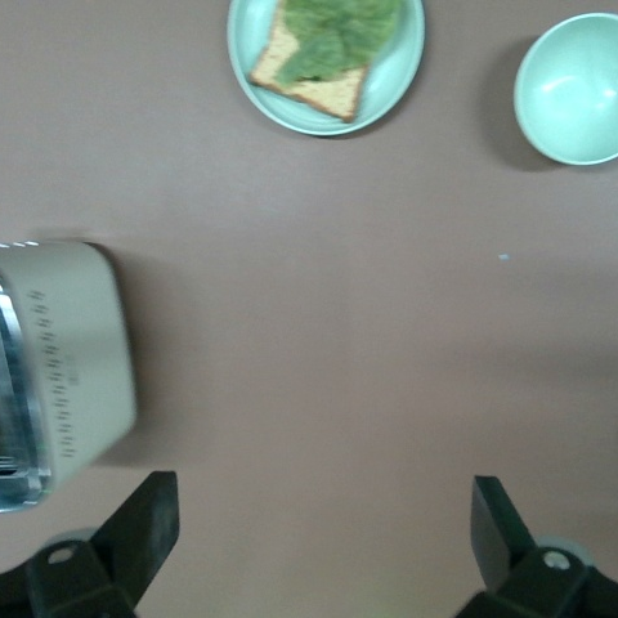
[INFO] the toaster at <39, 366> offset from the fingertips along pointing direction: 0.291 metres
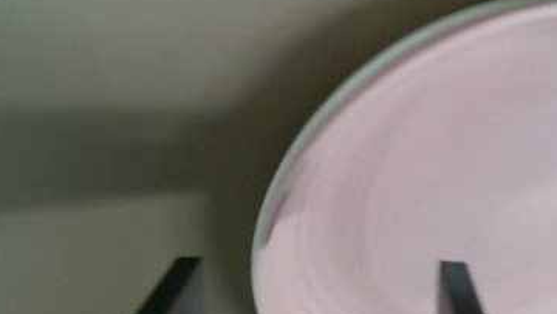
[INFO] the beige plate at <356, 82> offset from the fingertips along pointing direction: 0.026 metres
